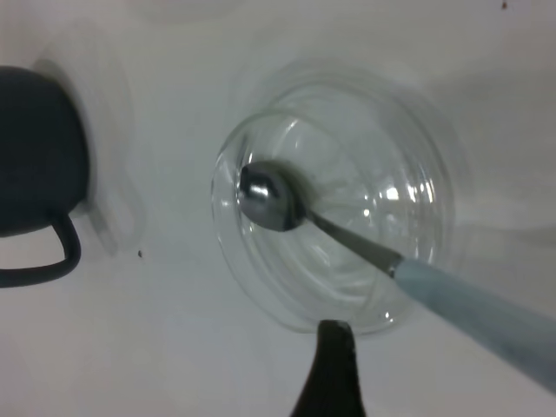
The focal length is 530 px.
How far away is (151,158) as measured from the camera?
0.851 feet

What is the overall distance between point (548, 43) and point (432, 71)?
1.22 inches

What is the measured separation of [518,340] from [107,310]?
0.251m

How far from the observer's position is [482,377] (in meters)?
0.164

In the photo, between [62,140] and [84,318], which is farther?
[84,318]

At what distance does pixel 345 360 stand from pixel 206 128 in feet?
0.477

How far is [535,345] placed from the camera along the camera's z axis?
15.0 centimetres

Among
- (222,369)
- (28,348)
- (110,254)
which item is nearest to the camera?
(222,369)

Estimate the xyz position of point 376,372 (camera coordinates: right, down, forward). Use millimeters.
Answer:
(37, 58, 192)

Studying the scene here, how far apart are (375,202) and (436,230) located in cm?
2.2

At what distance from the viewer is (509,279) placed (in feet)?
0.494

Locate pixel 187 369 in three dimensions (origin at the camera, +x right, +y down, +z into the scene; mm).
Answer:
(-46, 84, 284)

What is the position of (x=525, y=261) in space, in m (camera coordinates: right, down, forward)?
(0.069, 0.013, 0.146)

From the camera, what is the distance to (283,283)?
0.215 m

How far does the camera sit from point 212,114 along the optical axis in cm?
22.1

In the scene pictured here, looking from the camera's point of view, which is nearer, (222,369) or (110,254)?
(222,369)

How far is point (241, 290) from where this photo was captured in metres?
0.235

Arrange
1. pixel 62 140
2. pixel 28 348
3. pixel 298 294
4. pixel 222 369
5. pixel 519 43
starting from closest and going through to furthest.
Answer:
pixel 519 43, pixel 298 294, pixel 222 369, pixel 62 140, pixel 28 348

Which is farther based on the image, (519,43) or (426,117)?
(426,117)

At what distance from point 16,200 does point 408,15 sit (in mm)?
212

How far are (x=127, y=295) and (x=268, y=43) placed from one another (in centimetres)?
18.2

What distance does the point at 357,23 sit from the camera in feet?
0.541

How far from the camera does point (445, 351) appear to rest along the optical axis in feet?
0.560
